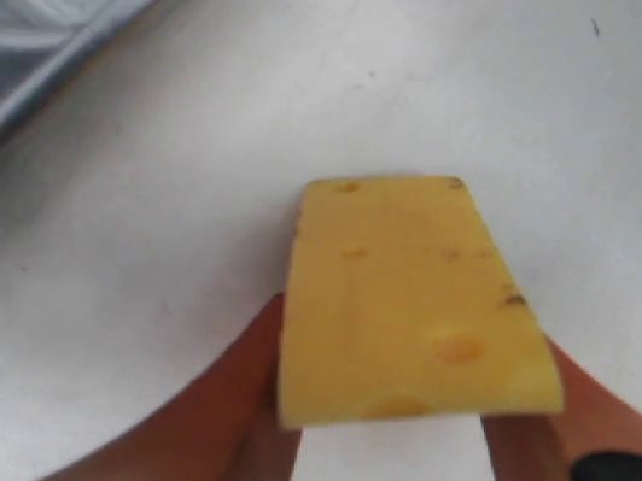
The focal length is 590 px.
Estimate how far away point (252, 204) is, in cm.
12.4
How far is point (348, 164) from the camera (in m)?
0.13
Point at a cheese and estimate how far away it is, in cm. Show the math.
Location: (412, 323)
Edge pixels: (287, 305), (519, 291)
Apparent span = √((519 − 287)² + (305 − 291)²) = 232 px
Real span ≈ 3.2 cm
Depth = focal length × real span / apparent span = 590 × 3.2 / 232 = 8.1 cm
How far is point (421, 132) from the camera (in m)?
0.13
